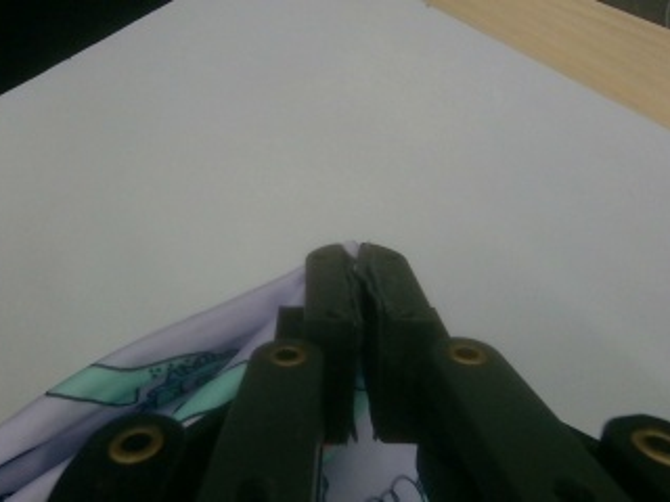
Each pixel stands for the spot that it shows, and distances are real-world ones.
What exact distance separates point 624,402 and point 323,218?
6.09 inches

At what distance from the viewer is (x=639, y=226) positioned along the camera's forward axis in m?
0.208

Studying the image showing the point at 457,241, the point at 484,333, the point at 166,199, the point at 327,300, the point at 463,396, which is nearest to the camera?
the point at 463,396

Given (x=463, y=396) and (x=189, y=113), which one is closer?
(x=463, y=396)

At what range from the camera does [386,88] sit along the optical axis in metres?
0.299

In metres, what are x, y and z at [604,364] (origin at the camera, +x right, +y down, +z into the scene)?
(0.105, 0.045, 0.183)

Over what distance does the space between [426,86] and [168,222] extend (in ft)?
0.598

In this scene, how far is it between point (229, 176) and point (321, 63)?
0.113 metres

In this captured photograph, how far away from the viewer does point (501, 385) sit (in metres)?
0.065

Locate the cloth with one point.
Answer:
(141, 385)

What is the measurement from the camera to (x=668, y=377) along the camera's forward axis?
0.177 m

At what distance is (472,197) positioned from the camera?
0.775ft

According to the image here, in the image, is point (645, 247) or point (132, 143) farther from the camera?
point (132, 143)

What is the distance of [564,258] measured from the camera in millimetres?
208

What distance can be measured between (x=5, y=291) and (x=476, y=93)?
311 millimetres

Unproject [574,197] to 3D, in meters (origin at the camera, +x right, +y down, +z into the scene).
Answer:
(0.114, -0.026, 0.222)

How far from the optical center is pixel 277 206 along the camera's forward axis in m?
0.260

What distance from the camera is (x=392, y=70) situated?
308 millimetres
